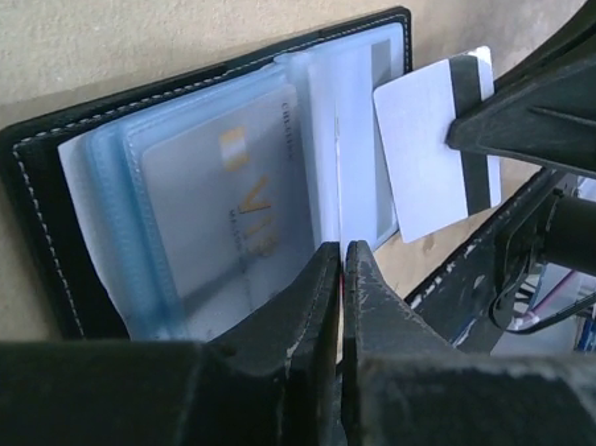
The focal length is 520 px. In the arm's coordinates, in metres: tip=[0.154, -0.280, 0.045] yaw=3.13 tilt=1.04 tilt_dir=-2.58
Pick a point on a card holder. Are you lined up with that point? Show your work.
Card holder: at (305, 62)
Where the gripper would land if it went straight down: (279, 228)
Error right in the picture ≈ 0.020 m
Error up in the picture ≈ 0.049 m
Picture right, in the arm's axes = (cos(yaw), sin(yaw)) = (cos(3.13), sin(3.13)) = (-1.000, 0.012)
Picture up, in the arm's axes = (-sin(yaw), cos(yaw)) = (-0.012, -1.000)
Move = error right · picture right + error up · picture up = 0.020 · (-1.000, 0.012) + 0.049 · (-0.012, -1.000) = (-0.021, -0.049) m
Goal = tip + move = (0.154, -0.280) + (-0.021, -0.049) = (0.133, -0.329) m
Length of the move = √((-0.021)² + (-0.049)²) = 0.053 m
Lined up (within 0.02 m)? 0.053 ≥ 0.02, so no
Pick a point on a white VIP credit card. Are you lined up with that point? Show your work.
White VIP credit card: at (440, 184)
Where the gripper would land if it went straight down: (279, 228)
Error right in the picture ≈ 0.093 m
Error up in the picture ≈ -0.013 m (measured in the arm's xy plane; from this camera angle, the point appears above the landing spot)
Picture right, in the arm's axes = (cos(yaw), sin(yaw)) = (cos(3.13), sin(3.13)) = (-1.000, 0.012)
Picture up, in the arm's axes = (-sin(yaw), cos(yaw)) = (-0.012, -1.000)
Move = error right · picture right + error up · picture up = 0.093 · (-1.000, 0.012) + (-0.013) · (-0.012, -1.000) = (-0.093, 0.014) m
Goal = tip + move = (0.154, -0.280) + (-0.093, 0.014) = (0.061, -0.266) m
Length of the move = √((-0.093)² + 0.014²) = 0.094 m
Lined up (within 0.02 m)? 0.094 ≥ 0.02, so no
